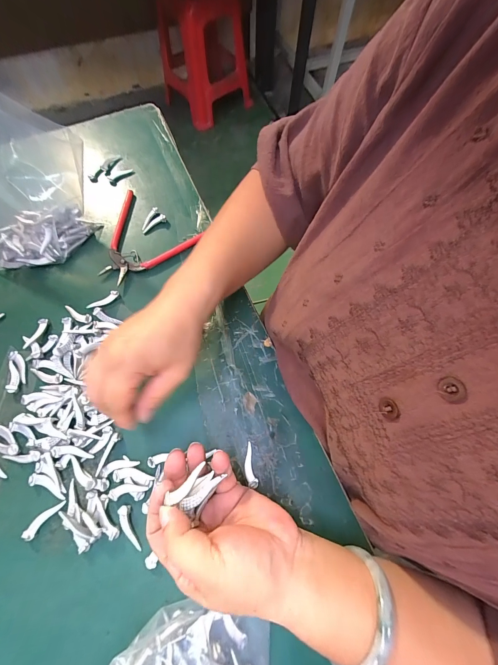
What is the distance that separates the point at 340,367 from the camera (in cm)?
20.3

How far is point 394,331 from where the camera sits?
0.571 feet

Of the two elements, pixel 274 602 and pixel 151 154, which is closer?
pixel 274 602

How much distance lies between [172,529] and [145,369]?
10.7cm

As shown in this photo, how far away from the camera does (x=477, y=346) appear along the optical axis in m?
0.144

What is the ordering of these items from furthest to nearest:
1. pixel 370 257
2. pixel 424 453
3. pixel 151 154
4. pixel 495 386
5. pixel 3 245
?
pixel 151 154
pixel 3 245
pixel 370 257
pixel 424 453
pixel 495 386

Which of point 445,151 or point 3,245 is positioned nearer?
point 445,151

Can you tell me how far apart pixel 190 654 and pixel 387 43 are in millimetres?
443

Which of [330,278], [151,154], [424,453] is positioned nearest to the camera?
[424,453]

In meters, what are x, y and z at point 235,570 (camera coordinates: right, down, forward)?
(-0.008, 0.141, 0.165)

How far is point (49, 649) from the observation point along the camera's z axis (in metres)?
0.225

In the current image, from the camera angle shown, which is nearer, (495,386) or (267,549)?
(495,386)

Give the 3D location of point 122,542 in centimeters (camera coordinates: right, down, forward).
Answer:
(-11.3, 18.7, 24.7)

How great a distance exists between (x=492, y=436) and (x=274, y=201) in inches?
9.78

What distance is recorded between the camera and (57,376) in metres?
0.293

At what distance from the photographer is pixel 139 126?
43.5 cm

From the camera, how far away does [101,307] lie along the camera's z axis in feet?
1.056

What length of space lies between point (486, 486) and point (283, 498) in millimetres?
165

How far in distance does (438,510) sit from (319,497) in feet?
0.398

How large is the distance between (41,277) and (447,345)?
16.62 inches

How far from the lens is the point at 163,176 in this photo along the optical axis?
0.398m

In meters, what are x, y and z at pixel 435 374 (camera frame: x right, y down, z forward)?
(0.108, 0.024, 0.159)

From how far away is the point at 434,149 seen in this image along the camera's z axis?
0.499 feet
